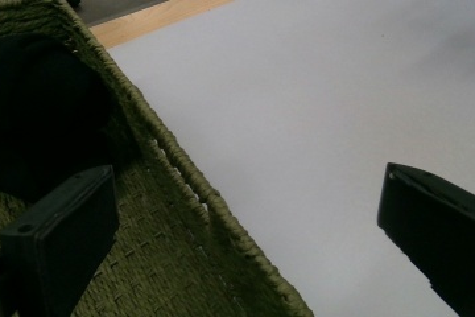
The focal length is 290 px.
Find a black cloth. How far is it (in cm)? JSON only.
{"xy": [24, 98], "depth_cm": 18.5}
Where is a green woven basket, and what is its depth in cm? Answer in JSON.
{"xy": [185, 267], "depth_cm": 22.5}
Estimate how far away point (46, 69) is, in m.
0.19
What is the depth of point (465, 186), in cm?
27.8
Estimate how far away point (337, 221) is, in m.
0.26
